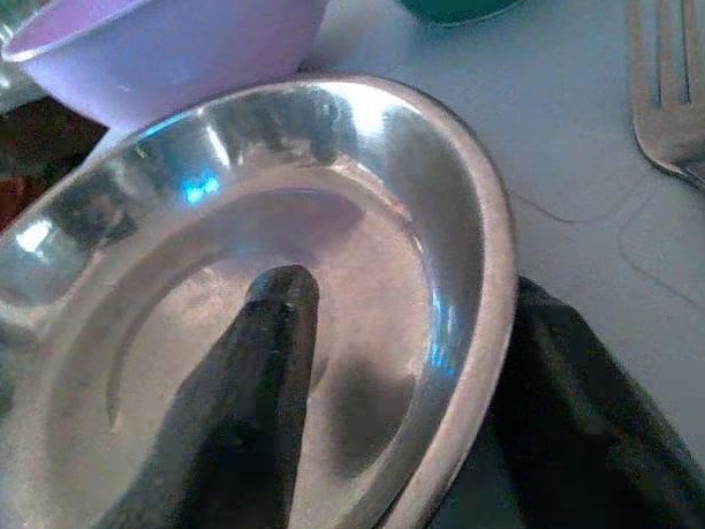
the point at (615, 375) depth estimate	2.6 inches
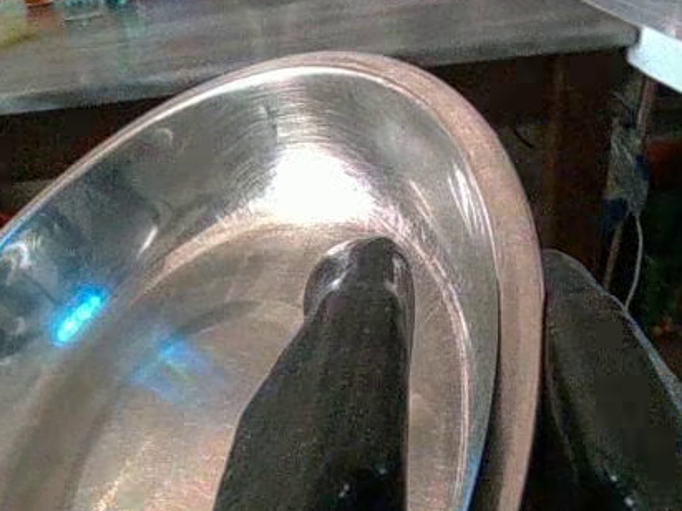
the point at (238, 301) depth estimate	6.9 inches
